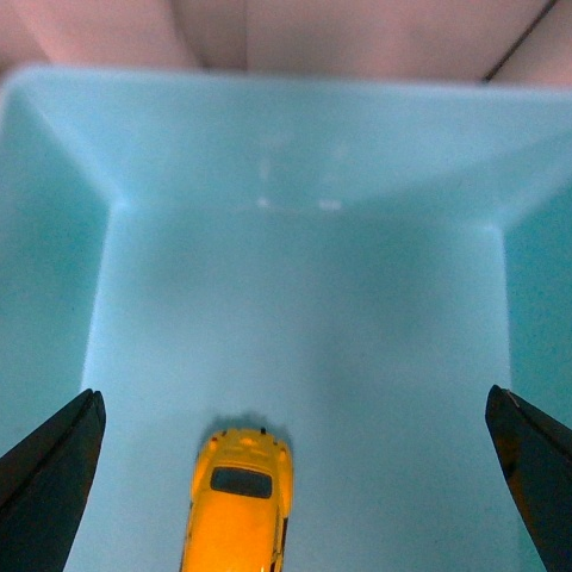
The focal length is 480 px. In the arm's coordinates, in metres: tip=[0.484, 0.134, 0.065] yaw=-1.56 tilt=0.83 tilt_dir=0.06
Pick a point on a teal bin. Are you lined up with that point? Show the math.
Teal bin: pixel (315, 261)
Spot straight below the gripper: (273, 419)
Gap right in the image: about 0.022 m
Gap up in the image: about 0.080 m
Image right, in the arm's axes = (cos(yaw), sin(yaw)) = (cos(-1.56), sin(-1.56)) = (0.011, -1.000)
Image up, in the arm's axes = (-sin(yaw), cos(yaw)) = (1.000, 0.011)
Move = gap right * image right + gap up * image up = 0.022 * (0.011, -1.000) + 0.080 * (1.000, 0.011) = (0.080, -0.021) m
Goal = tip + move = (0.484, 0.134) + (0.080, -0.021) = (0.564, 0.113) m
Length of the move = sqrt(0.080^2 + (-0.021)^2) = 0.083 m
Lined up (within 0.02 m)? 0.083 >= 0.02, so no
